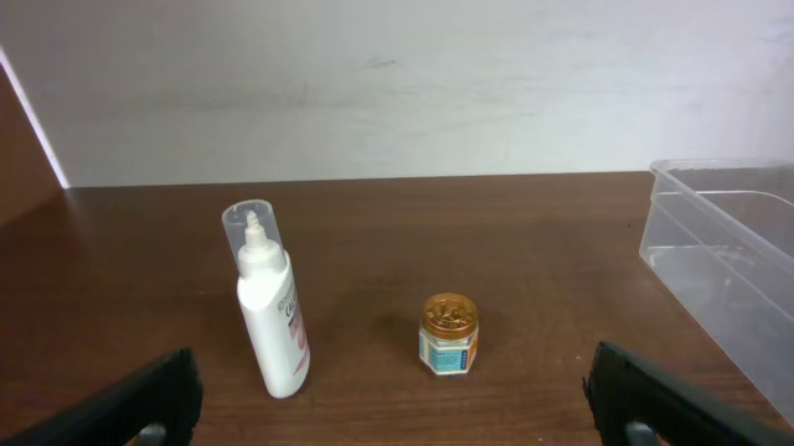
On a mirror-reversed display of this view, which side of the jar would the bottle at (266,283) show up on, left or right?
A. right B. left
A
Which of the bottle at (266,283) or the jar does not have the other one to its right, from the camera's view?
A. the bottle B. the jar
B
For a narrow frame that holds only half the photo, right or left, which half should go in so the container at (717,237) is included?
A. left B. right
B
